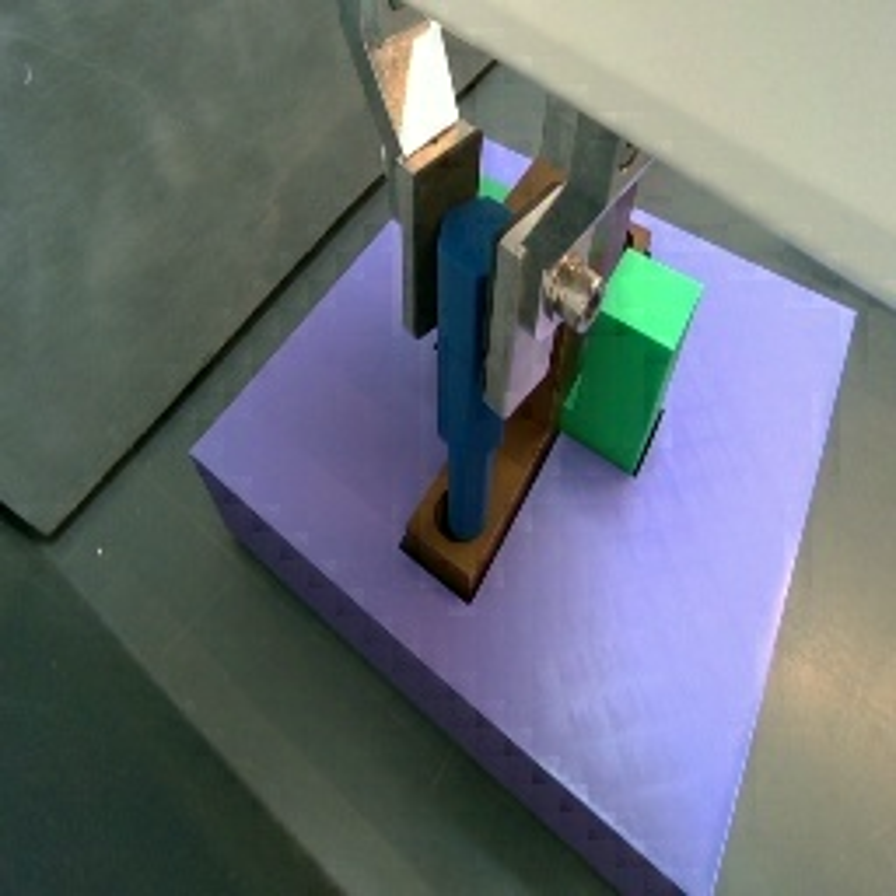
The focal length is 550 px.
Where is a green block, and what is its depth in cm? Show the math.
Pixel: (631, 355)
Edge pixels: (587, 346), (669, 374)
Size in pixels = sqrt((669 - 587)**2 + (374 - 346)**2) = 87 px
Actual size ~ 3.0 cm
Distance = focal length * actual size / size in pixels = 550 * 3.0 / 87 = 19.0 cm
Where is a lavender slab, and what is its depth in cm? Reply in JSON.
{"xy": [607, 666], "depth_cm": 19.3}
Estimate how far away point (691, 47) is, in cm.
6.1
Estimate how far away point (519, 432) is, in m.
0.227
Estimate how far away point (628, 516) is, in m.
0.220
